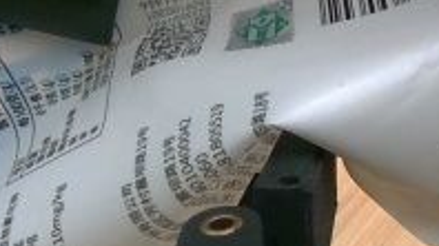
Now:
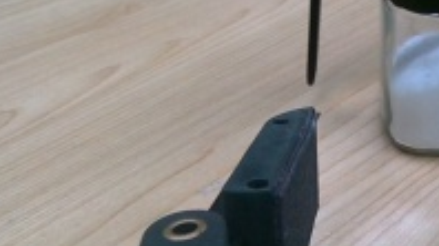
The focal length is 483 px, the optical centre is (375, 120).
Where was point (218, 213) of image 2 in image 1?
on the gripper
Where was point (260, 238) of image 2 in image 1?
on the gripper
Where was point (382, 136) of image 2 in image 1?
out of view
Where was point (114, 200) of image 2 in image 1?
out of view
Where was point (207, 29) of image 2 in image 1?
out of view
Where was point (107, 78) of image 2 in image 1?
out of view
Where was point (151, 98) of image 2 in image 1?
out of view
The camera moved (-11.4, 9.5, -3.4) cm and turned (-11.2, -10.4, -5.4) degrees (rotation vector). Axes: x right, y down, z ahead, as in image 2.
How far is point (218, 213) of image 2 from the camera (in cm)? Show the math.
In image 1: it moves with the camera, so can't triangulate
Estimated depth ≈ 7.1 cm
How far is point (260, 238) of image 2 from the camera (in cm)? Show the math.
In image 1: it moves with the camera, so can't triangulate
Estimated depth ≈ 7.3 cm
